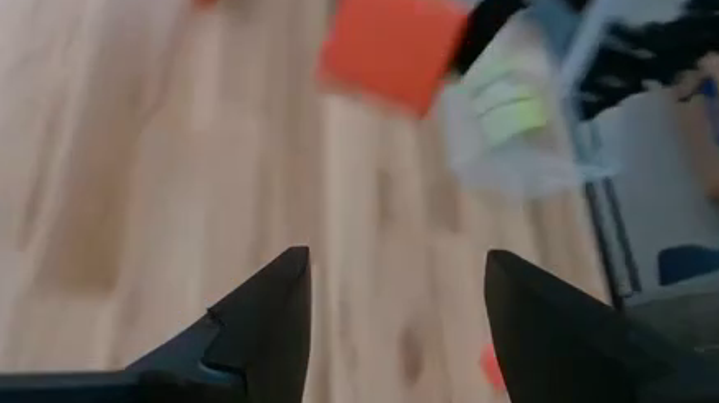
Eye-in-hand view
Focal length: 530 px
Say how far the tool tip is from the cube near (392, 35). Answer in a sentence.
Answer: Distance from the claw tips to the cube near (392, 35) is estimated at 59 mm.
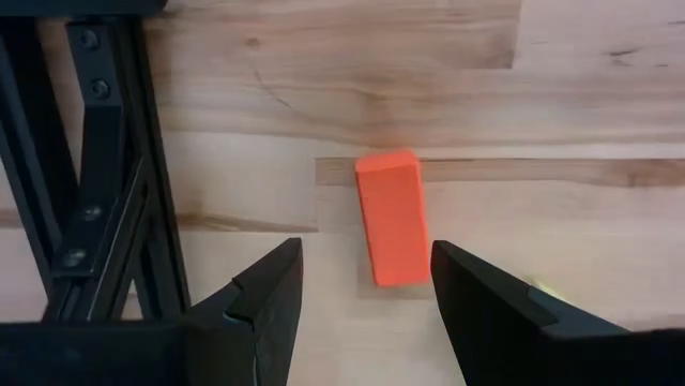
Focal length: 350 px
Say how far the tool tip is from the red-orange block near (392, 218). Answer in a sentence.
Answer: Distance from the claw tips to the red-orange block near (392, 218) is estimated at 61 mm.
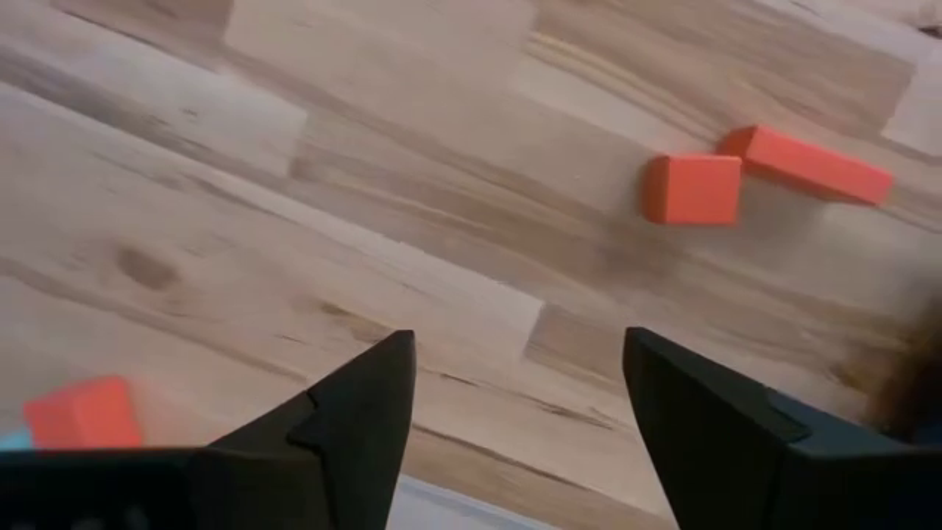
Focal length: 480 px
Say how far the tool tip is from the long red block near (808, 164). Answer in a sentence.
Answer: Distance from the claw tips to the long red block near (808, 164) is estimated at 167 mm.
